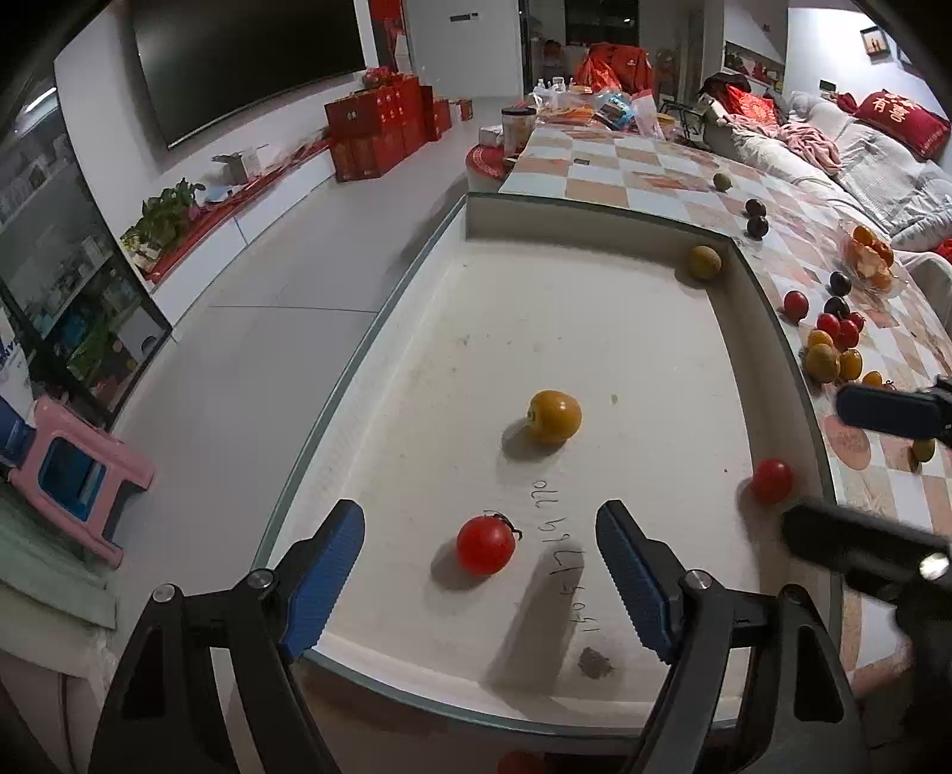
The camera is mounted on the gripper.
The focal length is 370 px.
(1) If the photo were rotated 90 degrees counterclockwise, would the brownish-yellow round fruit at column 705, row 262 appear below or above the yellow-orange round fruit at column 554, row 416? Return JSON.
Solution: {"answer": "above"}
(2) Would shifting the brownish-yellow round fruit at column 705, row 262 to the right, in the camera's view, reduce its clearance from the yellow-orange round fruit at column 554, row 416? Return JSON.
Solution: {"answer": "no"}
